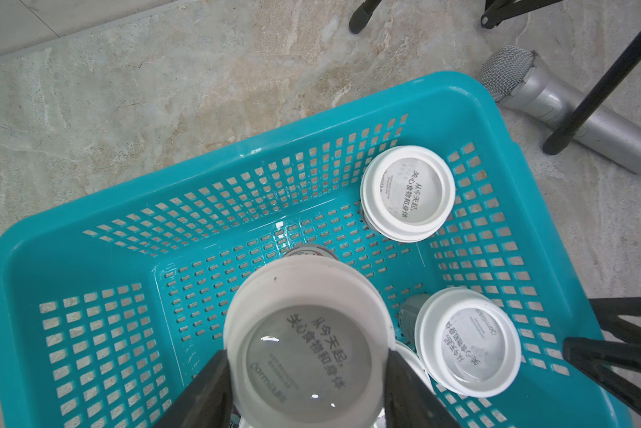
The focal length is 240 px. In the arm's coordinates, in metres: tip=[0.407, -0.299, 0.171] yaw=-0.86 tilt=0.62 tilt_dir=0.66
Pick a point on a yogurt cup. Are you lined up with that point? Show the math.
Yogurt cup: at (303, 290)
Spot straight below the gripper: (311, 358)
Offset right in the picture ≈ -0.003 m
Offset up in the picture ≈ 0.025 m
Picture right, in the arm's axes = (cos(yaw), sin(yaw)) = (cos(-0.86), sin(-0.86)) = (0.652, -0.758)
Picture up, in the arm's axes = (-sin(yaw), cos(yaw)) = (0.758, 0.652)
Move = offset right * picture right + offset up * picture up = -0.003 * (0.652, -0.758) + 0.025 * (0.758, 0.652) = (0.017, 0.019) m
Target = tip + move = (0.407, -0.299) + (0.017, 0.019) = (0.424, -0.280) m
Distance to move = sqrt(0.017^2 + 0.019^2) = 0.025 m
Lined up (within 0.02 m)? 0.025 >= 0.02, so no
